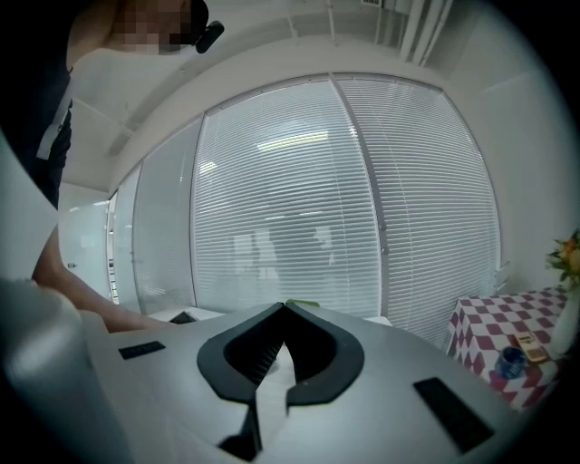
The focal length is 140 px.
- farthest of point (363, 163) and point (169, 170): point (169, 170)
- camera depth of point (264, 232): 25.1in
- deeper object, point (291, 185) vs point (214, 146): point (214, 146)
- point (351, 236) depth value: 22.1in
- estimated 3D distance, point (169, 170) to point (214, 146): 19.0in
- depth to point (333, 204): 22.8in
